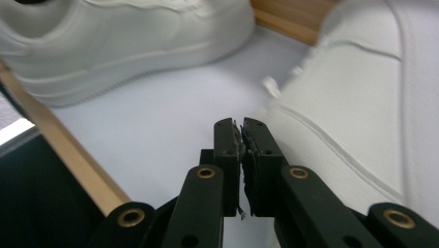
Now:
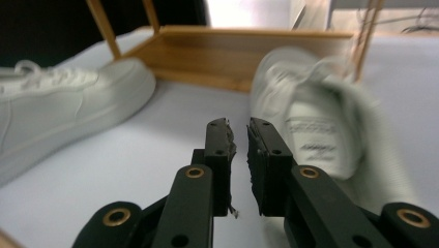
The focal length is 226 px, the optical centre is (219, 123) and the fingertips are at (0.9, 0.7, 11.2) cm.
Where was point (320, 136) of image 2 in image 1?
out of view
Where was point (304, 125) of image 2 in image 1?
out of view
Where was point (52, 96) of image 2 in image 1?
[152, 12]
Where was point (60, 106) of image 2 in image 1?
[157, 27]
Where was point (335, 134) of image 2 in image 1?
out of view
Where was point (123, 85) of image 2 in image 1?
[224, 19]
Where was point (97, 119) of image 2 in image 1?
[188, 52]
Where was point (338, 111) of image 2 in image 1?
out of view
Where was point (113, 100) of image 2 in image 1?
[209, 35]
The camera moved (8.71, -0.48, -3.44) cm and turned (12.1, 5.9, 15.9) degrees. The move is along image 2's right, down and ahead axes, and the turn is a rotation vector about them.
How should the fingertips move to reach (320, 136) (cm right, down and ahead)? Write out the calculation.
In image 1: out of view, so can't triangulate
Depth by eye ≈ 16.7 cm
Right of the camera = (x − centre x) × depth / focal length = (320 − 219) × 16.7 / 226 = 7.5 cm
Down from the camera = (y − centre y) × depth / focal length = (136 − 123) × 16.7 / 226 = 1.0 cm
From the fingertips = (right, down, depth) − fingertips = (7.5, 1.0, 16.7) − (0.9, 0.7, 11.2) = (6.6, 0.3, 5.5) cm
Between the fingers? no
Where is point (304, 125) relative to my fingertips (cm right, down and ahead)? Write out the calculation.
In image 1: out of view, so can't triangulate
Depth by eye ≈ 17.2 cm
Right of the camera = (x − centre x) × depth / focal length = (304 − 219) × 17.2 / 226 = 6.5 cm
Down from the camera = (y − centre y) × depth / focal length = (125 − 123) × 17.2 / 226 = 0.2 cm
From the fingertips = (right, down, depth) − fingertips = (6.5, 0.2, 17.2) − (0.9, 0.7, 11.2) = (5.6, -0.5, 6.0) cm
Between the fingers? no
